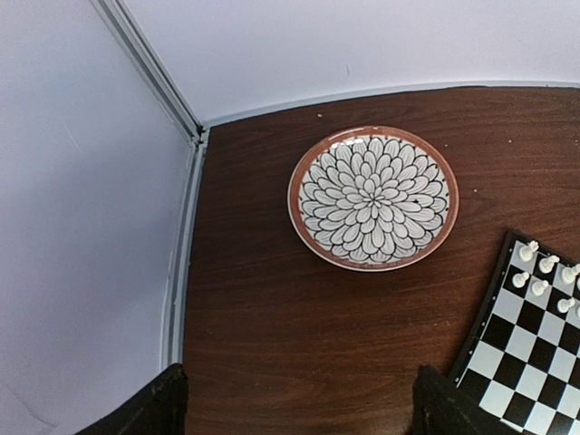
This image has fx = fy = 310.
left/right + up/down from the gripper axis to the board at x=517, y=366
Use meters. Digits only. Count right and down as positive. +0.227, +0.146
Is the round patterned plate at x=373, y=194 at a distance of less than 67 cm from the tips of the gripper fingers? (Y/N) Y
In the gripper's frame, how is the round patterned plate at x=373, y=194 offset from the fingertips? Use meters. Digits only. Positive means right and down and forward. +0.092, +0.032, +0.300
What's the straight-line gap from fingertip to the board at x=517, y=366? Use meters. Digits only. 0.287
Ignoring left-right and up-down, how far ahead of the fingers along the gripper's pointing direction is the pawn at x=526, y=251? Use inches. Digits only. 7.5
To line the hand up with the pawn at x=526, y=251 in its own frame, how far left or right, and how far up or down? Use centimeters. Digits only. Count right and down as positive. +26.6, +5.9
